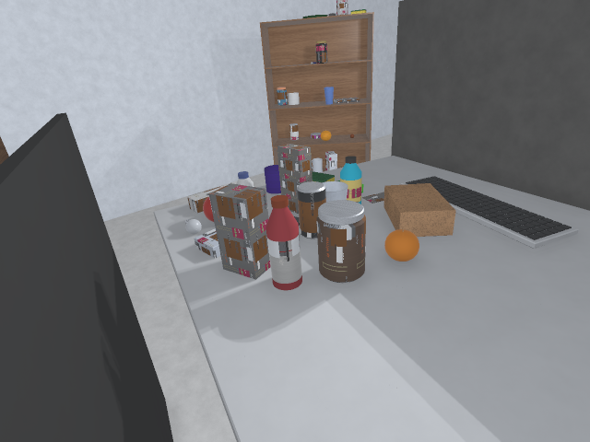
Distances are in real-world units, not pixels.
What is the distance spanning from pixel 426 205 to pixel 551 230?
258 millimetres

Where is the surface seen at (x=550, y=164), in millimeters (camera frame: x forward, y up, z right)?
(885, 147, 662)

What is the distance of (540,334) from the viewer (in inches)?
19.51

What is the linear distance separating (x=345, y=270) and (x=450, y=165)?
74.8 cm

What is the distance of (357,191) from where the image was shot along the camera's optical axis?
93.2 centimetres

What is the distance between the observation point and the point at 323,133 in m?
2.60

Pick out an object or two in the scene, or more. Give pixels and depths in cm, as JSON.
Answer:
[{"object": "bottle", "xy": [284, 245], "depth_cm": 59.3}, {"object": "jar", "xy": [341, 240], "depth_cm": 59.7}, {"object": "box", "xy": [241, 228], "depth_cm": 63.2}]

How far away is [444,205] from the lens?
2.530 ft

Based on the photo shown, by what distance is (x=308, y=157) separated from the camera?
879 millimetres

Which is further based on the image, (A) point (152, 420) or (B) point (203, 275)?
(A) point (152, 420)

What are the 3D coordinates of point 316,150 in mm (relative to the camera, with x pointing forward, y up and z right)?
(2867, 591, 182)

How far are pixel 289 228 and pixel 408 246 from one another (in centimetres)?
24.1

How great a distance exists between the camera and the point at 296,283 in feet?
2.08

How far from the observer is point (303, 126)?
9.153ft

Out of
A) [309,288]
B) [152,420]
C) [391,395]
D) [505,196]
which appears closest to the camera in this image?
[391,395]

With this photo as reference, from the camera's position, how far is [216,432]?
1.18m

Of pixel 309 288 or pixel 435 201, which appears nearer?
pixel 309 288

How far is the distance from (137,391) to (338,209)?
0.57 meters
